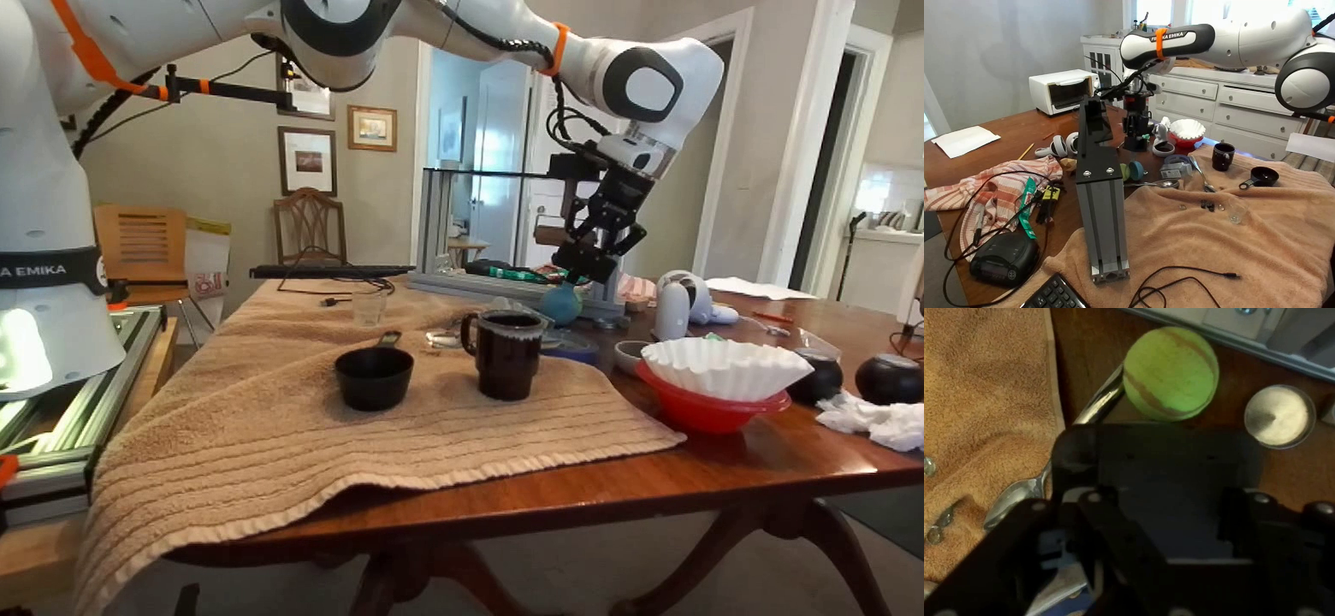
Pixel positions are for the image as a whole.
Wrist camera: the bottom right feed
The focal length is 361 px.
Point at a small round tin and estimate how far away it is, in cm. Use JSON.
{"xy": [1280, 417], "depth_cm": 25.4}
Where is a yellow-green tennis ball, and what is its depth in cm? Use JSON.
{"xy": [1172, 374], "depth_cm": 20.0}
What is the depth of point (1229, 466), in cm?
14.3
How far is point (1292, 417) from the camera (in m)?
0.251
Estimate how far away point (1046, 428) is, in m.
0.304
